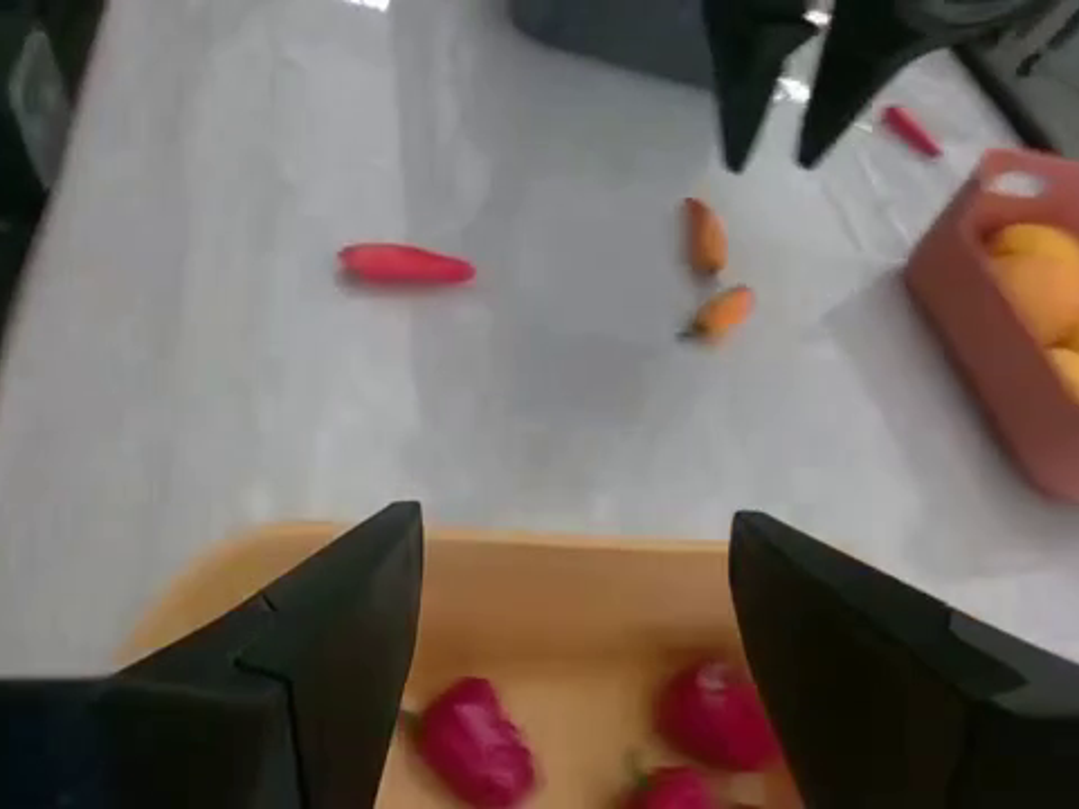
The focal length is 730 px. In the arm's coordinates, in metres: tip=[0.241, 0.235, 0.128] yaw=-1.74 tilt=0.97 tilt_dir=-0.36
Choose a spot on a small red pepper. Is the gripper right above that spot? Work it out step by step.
Small red pepper: pixel (475, 751)
Spot straight below the gripper: (439, 698)
Offset right in the picture: about 0.010 m
Offset up in the picture: about -0.013 m
Picture right, in the arm's axes = (cos(yaw), sin(yaw)) = (cos(-1.74), sin(-1.74)) = (-0.168, -0.986)
Picture up, in the arm's axes = (-sin(yaw), cos(yaw)) = (0.986, -0.168)
Move = offset right * picture right + offset up * picture up = 0.010 * (-0.168, -0.986) + (-0.013) * (0.986, -0.168) = (-0.014, -0.008) m
Target = tip + move = (0.241, 0.235) + (-0.014, -0.008) = (0.227, 0.227) m
Length of the move = sqrt((-0.014)^2 + (-0.008)^2) = 0.016 m
Lined up (within 0.02 m)? 0.016 < 0.02, so yes
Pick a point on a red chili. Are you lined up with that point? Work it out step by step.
Red chili: pixel (381, 261)
Spot straight below the gripper: (439, 698)
Offset right in the picture: about -0.034 m
Offset up in the picture: about 0.170 m
Picture right, in the arm's axes = (cos(yaw), sin(yaw)) = (cos(-1.74), sin(-1.74)) = (-0.168, -0.986)
Picture up, in the arm's axes = (-sin(yaw), cos(yaw)) = (0.986, -0.168)
Move = offset right * picture right + offset up * picture up = -0.034 * (-0.168, -0.986) + 0.170 * (0.986, -0.168) = (0.173, 0.005) m
Target = tip + move = (0.241, 0.235) + (0.173, 0.005) = (0.414, 0.240) m
Length of the move = sqrt(0.173^2 + 0.005^2) = 0.173 m
Lined up (within 0.02 m)? 0.173 >= 0.02, so no
